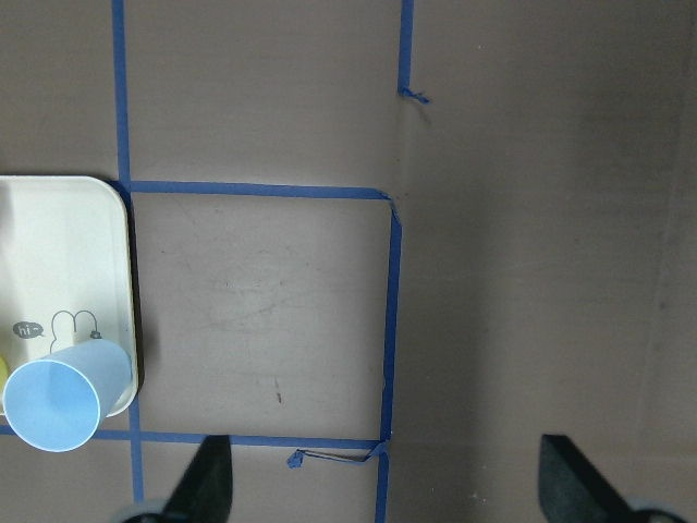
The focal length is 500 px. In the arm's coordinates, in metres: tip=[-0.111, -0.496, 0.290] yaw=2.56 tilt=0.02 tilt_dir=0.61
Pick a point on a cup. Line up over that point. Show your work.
Cup: at (59, 397)
Going straight down, the gripper lands at: (369, 285)
Error right in the image: about -0.273 m
Error up in the image: about -0.090 m
Image right, in the arm's axes = (cos(yaw), sin(yaw)) = (cos(2.56), sin(2.56)) = (-0.836, 0.549)
Image up, in the arm's axes = (-sin(yaw), cos(yaw)) = (-0.549, -0.836)
Move = error right * image right + error up * image up = -0.273 * (-0.836, 0.549) + (-0.090) * (-0.549, -0.836) = (0.278, -0.075) m
Target = tip + move = (-0.111, -0.496) + (0.278, -0.075) = (0.167, -0.571) m
Length of the move = sqrt(0.278^2 + (-0.075)^2) = 0.288 m
Lined up to begin with (within 0.02 m)? 0.288 >= 0.02, so no
